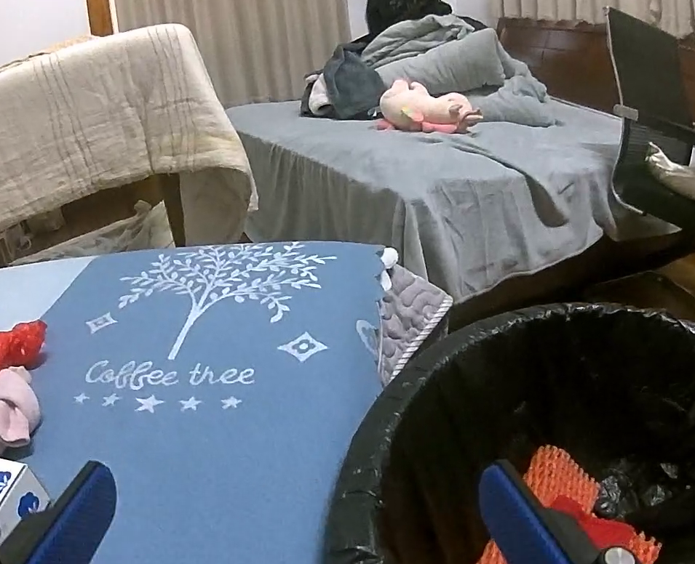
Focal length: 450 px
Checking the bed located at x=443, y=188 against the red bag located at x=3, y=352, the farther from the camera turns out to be the bed.
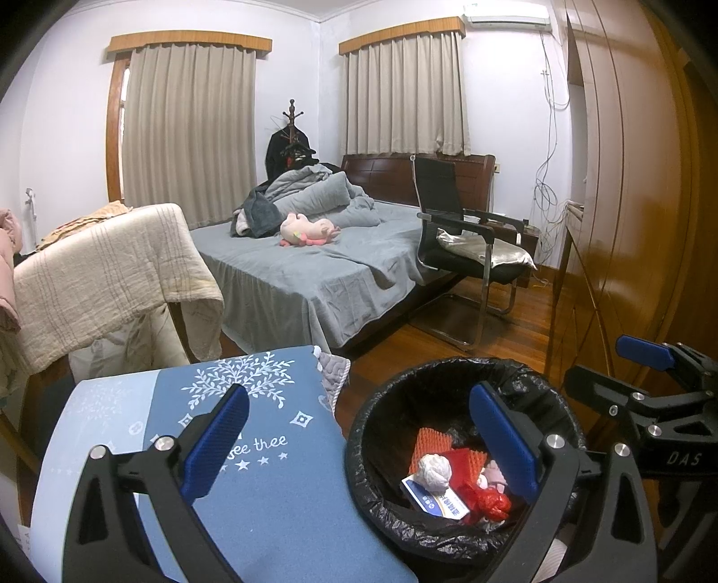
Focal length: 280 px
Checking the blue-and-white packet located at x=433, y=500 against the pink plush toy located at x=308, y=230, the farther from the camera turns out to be the pink plush toy.
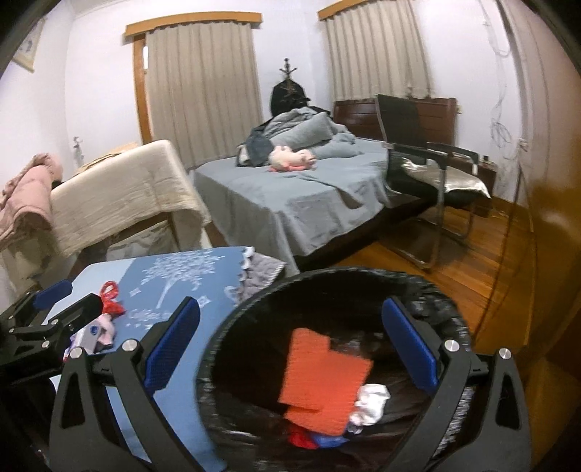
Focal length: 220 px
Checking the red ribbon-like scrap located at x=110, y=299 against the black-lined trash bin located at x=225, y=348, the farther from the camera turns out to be the red ribbon-like scrap.
